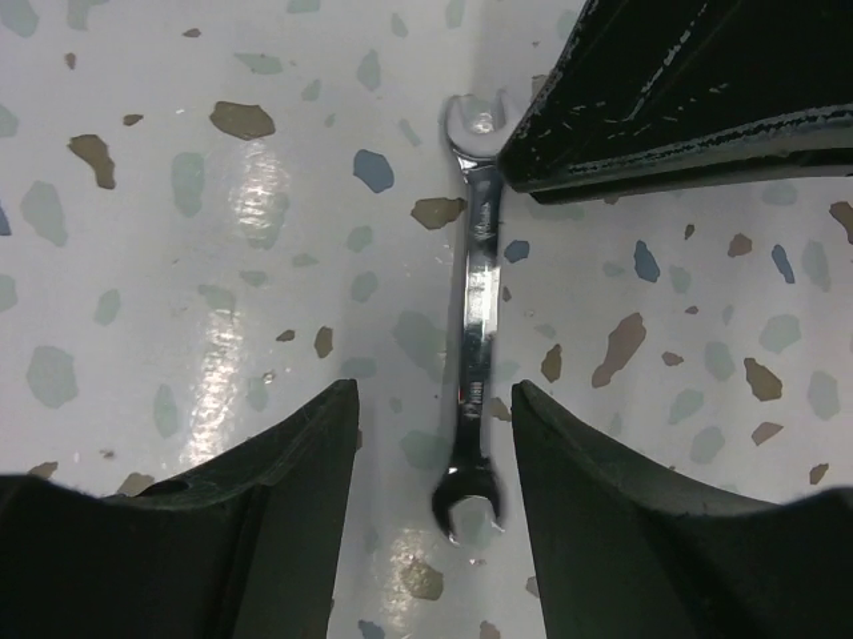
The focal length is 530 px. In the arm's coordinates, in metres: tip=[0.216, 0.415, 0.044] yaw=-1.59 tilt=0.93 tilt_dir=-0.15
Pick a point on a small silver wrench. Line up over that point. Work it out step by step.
Small silver wrench: at (469, 475)
Going straight down, the gripper lands at: (418, 384)
Error right in the picture ~ 0.018 m
Error up in the picture ~ -0.032 m
Picture right, in the arm's axes = (cos(yaw), sin(yaw)) = (cos(-1.59), sin(-1.59)) = (-0.019, -1.000)
Picture up, in the arm's axes = (-sin(yaw), cos(yaw)) = (1.000, -0.019)
Move = error right * picture right + error up * picture up = 0.018 * (-0.019, -1.000) + (-0.032) * (1.000, -0.019) = (-0.032, -0.017) m
Target = tip + move = (0.216, 0.415) + (-0.032, -0.017) = (0.184, 0.398) m
Distance to move = sqrt((-0.032)**2 + (-0.017)**2) = 0.036 m
Lined up already (within 0.02 m)? 0.036 >= 0.02, so no
